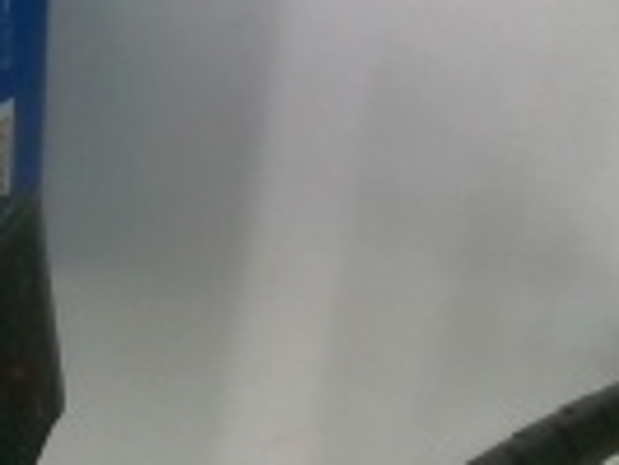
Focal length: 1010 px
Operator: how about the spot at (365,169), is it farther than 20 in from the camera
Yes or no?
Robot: No
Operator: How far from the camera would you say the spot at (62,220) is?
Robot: It's roughly 21.0 cm from the lens.
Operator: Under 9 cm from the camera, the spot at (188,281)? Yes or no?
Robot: No
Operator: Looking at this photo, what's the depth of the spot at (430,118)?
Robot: Somewhere near 19.4 cm.
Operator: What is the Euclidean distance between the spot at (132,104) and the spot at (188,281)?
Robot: It comes to 3.9 cm.
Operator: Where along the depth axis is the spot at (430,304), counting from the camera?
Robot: Around 20.9 cm.
